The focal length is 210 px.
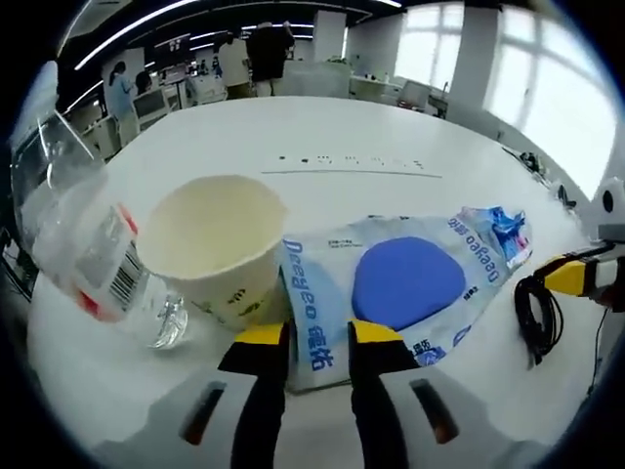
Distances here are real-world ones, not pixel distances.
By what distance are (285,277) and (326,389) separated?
77mm

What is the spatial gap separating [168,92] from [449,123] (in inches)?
141.10

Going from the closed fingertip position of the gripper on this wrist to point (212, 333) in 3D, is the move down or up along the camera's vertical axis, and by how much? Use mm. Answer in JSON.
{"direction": "down", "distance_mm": 19}

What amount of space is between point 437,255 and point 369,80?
3239 mm

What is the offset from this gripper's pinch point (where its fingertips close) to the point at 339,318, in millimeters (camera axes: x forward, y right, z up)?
(2, 16, -5)

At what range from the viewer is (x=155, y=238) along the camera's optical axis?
0.077 meters

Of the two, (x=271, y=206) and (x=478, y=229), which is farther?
(x=478, y=229)

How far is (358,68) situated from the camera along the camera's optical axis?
3.987m

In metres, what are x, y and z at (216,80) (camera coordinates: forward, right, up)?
(1.867, -1.320, 1.960)

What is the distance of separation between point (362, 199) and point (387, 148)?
0.192 meters

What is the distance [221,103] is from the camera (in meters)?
0.604

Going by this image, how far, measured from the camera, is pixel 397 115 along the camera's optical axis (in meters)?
0.598

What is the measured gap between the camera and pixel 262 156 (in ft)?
0.939

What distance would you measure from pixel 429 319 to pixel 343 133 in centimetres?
36.7

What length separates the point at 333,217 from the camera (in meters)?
0.206

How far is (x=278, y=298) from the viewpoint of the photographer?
134 mm

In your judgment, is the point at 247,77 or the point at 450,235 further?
the point at 247,77

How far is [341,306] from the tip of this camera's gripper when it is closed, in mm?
19

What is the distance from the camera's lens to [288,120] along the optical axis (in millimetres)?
419

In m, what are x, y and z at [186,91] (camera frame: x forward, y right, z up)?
(2.105, -2.042, 2.176)

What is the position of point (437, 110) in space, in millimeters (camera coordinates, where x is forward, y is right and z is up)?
(1967, 1522, 1557)

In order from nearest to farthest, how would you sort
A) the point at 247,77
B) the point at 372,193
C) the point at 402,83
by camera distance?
the point at 372,193 < the point at 247,77 < the point at 402,83

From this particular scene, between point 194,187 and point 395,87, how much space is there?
3331 mm

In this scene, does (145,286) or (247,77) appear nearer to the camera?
(145,286)

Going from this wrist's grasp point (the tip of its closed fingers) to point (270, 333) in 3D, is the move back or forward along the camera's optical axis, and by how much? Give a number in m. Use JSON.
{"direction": "back", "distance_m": 0.029}

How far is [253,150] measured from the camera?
300mm

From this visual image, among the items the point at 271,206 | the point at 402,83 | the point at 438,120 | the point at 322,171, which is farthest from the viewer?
the point at 402,83
